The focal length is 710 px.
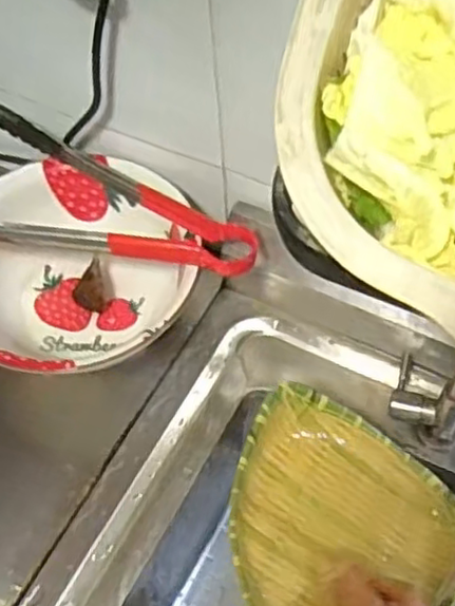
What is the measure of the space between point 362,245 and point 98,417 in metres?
0.440

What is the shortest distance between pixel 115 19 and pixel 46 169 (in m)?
0.176

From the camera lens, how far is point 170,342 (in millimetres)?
688

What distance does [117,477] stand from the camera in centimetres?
61.0

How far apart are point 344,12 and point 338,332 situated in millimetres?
419

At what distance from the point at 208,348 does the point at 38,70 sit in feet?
1.264

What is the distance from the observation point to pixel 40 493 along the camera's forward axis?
0.615 metres

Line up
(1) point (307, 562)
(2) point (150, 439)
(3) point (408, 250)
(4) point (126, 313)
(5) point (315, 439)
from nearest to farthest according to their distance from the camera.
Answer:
(3) point (408, 250) → (1) point (307, 562) → (5) point (315, 439) → (2) point (150, 439) → (4) point (126, 313)

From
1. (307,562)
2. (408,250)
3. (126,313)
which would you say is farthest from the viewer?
(126,313)

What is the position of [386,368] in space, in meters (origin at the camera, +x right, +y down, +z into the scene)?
(0.155, 0.065, 0.680)

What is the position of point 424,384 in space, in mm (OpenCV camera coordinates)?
(185, 77, 651)

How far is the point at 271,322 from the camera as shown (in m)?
0.686

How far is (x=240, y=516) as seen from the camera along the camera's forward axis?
1.664 feet

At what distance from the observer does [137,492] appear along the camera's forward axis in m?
0.599

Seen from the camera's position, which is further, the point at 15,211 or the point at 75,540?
the point at 15,211

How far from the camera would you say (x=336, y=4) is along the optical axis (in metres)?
0.288

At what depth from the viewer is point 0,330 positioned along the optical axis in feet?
2.164

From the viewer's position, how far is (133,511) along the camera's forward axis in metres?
0.589

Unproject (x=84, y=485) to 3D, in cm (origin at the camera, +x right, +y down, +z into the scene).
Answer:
(-12.5, 16.0, 60.8)

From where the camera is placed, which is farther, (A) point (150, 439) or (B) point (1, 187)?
(B) point (1, 187)

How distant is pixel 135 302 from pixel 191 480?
188 mm

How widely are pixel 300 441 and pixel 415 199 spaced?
1.062 ft

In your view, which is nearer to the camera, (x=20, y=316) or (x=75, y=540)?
(x=75, y=540)
